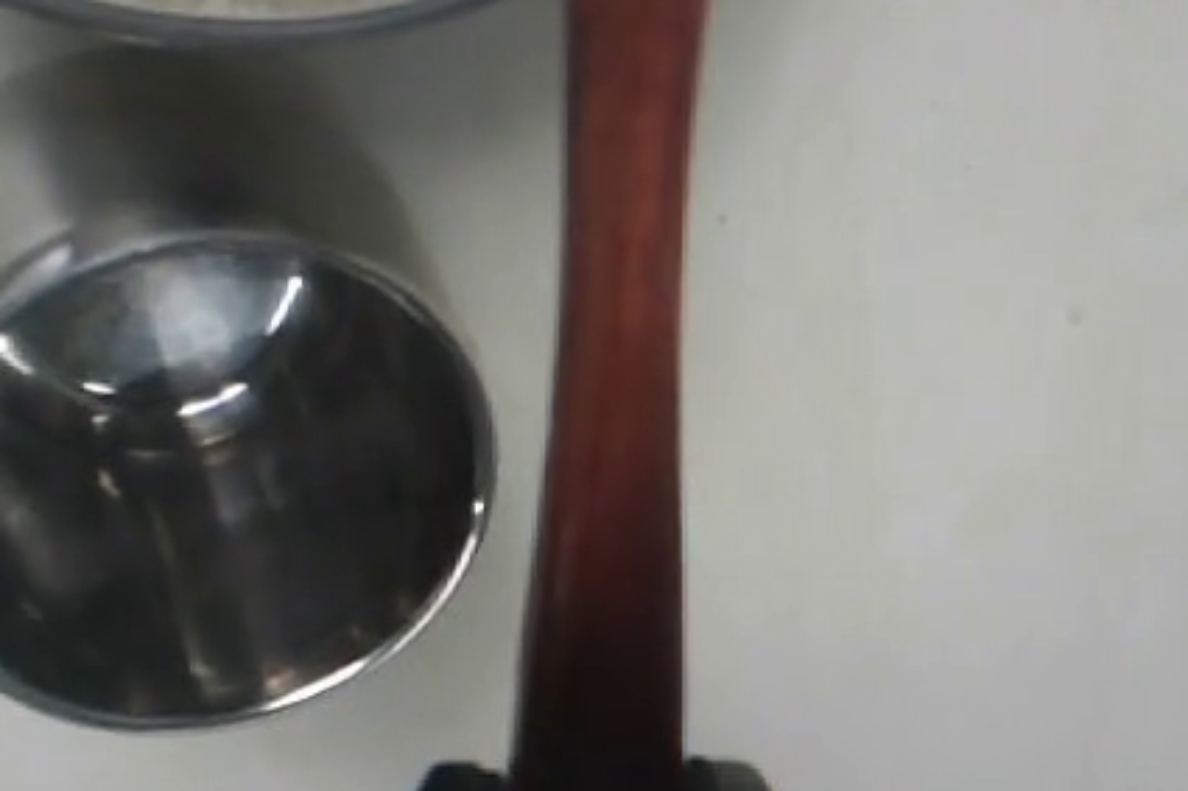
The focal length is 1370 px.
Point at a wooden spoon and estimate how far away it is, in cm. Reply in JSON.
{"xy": [596, 750], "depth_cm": 10.7}
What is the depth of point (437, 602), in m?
0.175
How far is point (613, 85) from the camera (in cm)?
9.8
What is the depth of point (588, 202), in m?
0.100
